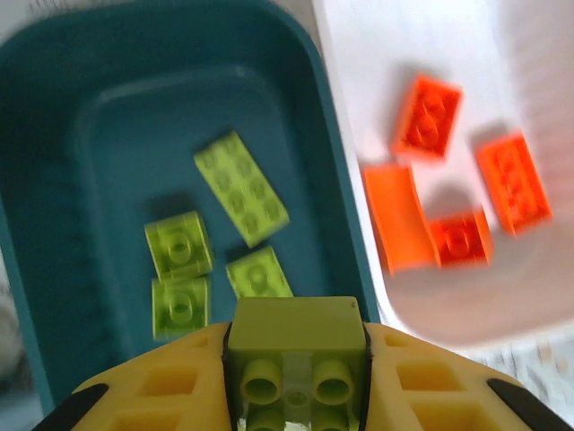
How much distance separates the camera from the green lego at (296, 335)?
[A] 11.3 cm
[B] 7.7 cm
B
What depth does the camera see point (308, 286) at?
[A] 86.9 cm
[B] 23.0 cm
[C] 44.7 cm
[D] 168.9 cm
B
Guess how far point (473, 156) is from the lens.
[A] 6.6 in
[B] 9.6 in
B
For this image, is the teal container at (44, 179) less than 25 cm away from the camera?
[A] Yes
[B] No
A
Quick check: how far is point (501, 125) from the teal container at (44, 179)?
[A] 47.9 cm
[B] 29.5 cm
B
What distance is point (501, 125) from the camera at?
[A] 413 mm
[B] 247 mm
B
